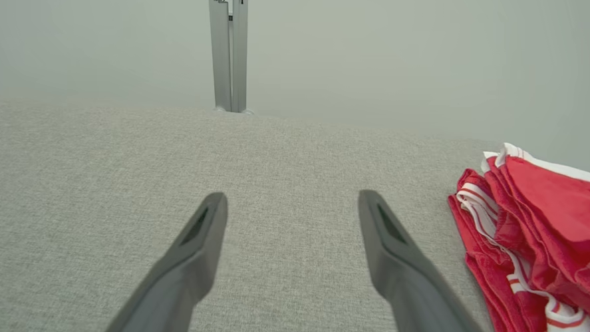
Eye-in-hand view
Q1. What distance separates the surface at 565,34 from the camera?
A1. Somewhere near 65.4 centimeters.

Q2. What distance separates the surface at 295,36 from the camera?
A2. Somewhere near 68.9 centimeters.

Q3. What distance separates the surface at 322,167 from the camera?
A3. Somewhere near 36.4 centimeters.

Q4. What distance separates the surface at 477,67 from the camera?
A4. Somewhere near 70.1 centimeters.

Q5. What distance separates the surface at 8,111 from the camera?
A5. Somewhere near 40.6 centimeters.

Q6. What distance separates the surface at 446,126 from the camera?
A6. Somewhere near 77.6 centimeters.

